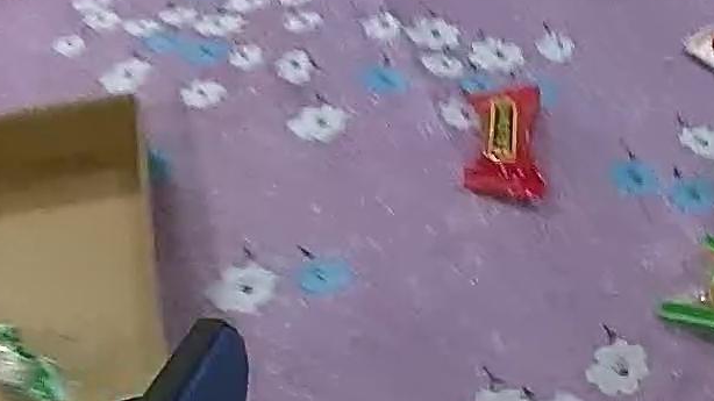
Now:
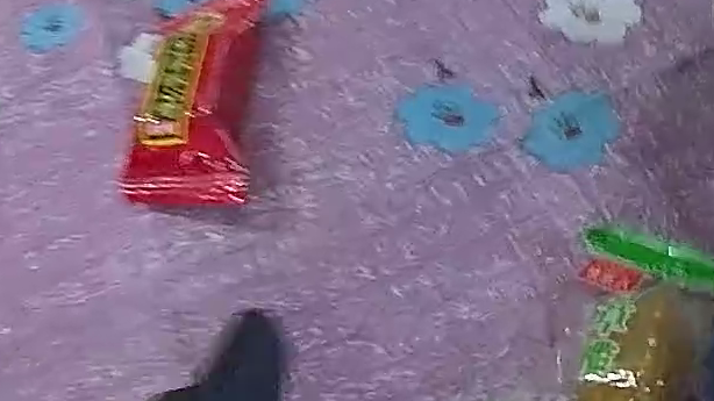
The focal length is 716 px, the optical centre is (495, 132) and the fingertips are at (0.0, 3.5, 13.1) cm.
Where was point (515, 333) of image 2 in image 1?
[671, 276]
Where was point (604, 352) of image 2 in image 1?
out of view
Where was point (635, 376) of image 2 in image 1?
out of view
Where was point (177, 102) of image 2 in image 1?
[507, 144]
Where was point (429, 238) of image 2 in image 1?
[629, 230]
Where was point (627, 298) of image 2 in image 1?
out of view
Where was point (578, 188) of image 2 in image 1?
[699, 221]
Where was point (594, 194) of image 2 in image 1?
[707, 225]
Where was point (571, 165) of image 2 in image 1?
[695, 211]
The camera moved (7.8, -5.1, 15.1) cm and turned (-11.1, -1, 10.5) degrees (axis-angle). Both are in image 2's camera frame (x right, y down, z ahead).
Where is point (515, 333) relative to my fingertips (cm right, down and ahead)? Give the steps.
Same point in image 1: (671, 276)
Lens distortion: small
With the camera's turn undone = (671, 276) rotated by (11.1, 1, -10.5) degrees = (692, 101)
Parallax in y = 101 - 333 = -232 px
Pixels from centre = 101 - 132 = -31 px
Depth = (focal length * move down - pixels from centre * move ahead) / parallax = (716 * (-5.1) - (-31) * 15.1) / (-232) = (-3651.6 - (-468.1)) / (-232) = -3183.5 / (-232) = 13.7 cm
Right of the camera = (x - centre x) * depth / focal length = (515 - 495) * 13.7 / 716 = 0.4 cm
Down from the camera = (y - centre y) * depth / focal length = (333 - 132) * 13.7 / 716 = 3.8 cm
Offset = (right, down, depth) - fingertips = (0.4, 3.8, 13.7) - (0.0, 3.5, 13.1) = (0.4, 0.3, 0.6) cm
Between the fingers? yes
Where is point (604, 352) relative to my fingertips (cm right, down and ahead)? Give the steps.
Same point in image 1: out of view, so can't triangulate
Depth ≈ 12.1 cm
Right of the camera ≈ 1.9 cm
Down from the camera ≈ 3.9 cm
Offset = (right, down, depth) - fingertips = (1.9, 3.9, 12.1) - (0.0, 3.5, 13.1) = (1.9, 0.4, -1.0) cm
Between the fingers? yes
